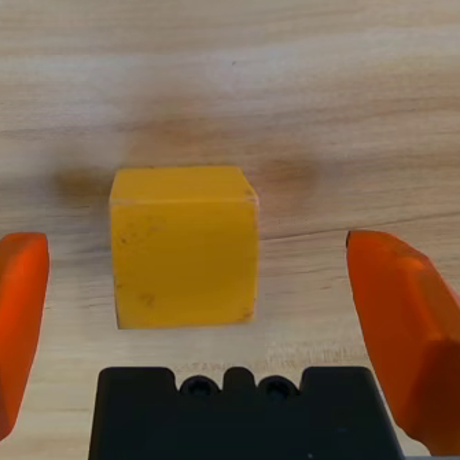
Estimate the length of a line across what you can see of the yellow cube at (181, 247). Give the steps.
Physical span ≈ 3.9 cm
Endpoints: (111, 247), (257, 247)
Apparent span = 257 − 111 = 146 px
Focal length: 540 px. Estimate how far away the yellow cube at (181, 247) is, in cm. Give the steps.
Depth = focal length × physical span ÷ apparent span = 540 × 3.9 ÷ 146 = 14.4 cm
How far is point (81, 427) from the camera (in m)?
0.213
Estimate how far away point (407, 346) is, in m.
0.114
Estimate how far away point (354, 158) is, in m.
0.181
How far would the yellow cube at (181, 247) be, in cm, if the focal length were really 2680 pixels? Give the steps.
Depth = focal length × physical span ÷ apparent span = 2680 × 3.9 ÷ 146 = 71.6 cm
